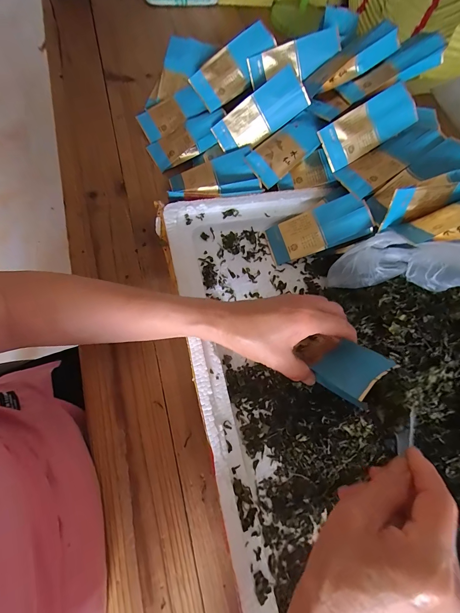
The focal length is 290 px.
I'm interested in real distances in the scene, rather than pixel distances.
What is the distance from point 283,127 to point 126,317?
0.339 meters

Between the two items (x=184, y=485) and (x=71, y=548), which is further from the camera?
(x=184, y=485)

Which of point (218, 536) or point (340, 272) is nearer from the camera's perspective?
point (218, 536)

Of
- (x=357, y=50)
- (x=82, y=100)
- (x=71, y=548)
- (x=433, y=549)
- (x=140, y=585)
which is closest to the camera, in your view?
(x=433, y=549)

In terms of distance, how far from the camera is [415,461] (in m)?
0.198

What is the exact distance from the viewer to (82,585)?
0.788 feet

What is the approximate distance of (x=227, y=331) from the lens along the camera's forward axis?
0.261 metres

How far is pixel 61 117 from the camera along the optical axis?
1.479 feet

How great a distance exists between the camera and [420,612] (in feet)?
0.483

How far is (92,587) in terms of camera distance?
249mm

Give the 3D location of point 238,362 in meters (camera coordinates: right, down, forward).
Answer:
(0.010, 0.066, 0.337)

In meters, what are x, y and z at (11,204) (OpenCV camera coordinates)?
(-0.812, -0.379, 1.076)

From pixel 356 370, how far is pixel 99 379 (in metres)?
0.276

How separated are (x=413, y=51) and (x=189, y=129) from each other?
0.311 meters

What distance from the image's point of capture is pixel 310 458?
0.289 m

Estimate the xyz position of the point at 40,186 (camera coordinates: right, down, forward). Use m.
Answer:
(-0.690, -0.436, 1.052)

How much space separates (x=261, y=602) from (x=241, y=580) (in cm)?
2.3

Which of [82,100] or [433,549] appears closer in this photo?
[433,549]

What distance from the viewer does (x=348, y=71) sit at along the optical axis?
383 mm

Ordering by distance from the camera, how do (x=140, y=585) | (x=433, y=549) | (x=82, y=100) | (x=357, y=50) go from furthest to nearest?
(x=82, y=100) > (x=357, y=50) > (x=140, y=585) > (x=433, y=549)

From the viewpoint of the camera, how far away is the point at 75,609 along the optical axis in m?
0.232

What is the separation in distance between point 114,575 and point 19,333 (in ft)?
0.811

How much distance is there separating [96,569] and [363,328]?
0.356 metres
